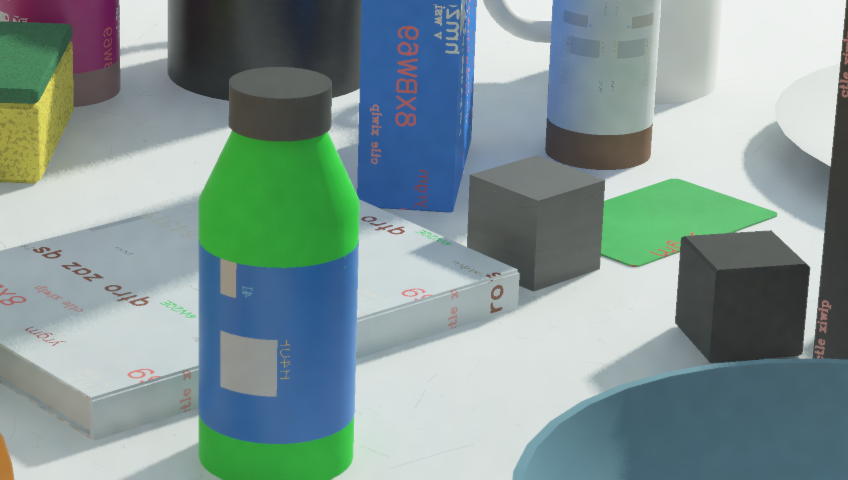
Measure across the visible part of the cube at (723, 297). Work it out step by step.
Actual span ≈ 4.7 cm
Opposite edges: (676, 300), (807, 292)
Span in the image = √((807 - 676)² + (300 - 292)²) = 131 px
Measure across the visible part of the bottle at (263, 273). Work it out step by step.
Actual span ≈ 4.7 cm
Opposite edges: (198, 273), (357, 273)
Span in the image = 357 - 198 = 159 px
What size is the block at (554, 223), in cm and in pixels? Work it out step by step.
Actual span ≈ 4.9 cm
Opposite edges: (468, 220), (602, 226)
Span in the image = √((602 - 468)² + (226 - 220)²) = 134 px
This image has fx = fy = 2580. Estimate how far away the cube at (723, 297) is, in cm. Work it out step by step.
Distance from the camera = focal length × actual span / span in the image = 2580 × 4.7 / 131 = 92.6 cm
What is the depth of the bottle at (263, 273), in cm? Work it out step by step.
Distance from the camera = focal length × actual span / span in the image = 2580 × 4.7 / 159 = 76.3 cm
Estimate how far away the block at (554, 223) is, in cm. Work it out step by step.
Distance from the camera = focal length × actual span / span in the image = 2580 × 4.9 / 134 = 94.3 cm
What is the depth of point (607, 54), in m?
1.029
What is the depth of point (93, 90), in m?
1.103
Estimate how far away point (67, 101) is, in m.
1.072
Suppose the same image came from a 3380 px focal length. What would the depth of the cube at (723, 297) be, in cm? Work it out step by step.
Distance from the camera = focal length × actual span / span in the image = 3380 × 4.7 / 131 = 121.3 cm
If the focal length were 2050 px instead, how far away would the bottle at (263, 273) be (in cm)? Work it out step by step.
Distance from the camera = focal length × actual span / span in the image = 2050 × 4.7 / 159 = 60.6 cm
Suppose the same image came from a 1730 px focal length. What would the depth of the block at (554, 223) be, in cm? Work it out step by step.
Distance from the camera = focal length × actual span / span in the image = 1730 × 4.9 / 134 = 63.3 cm
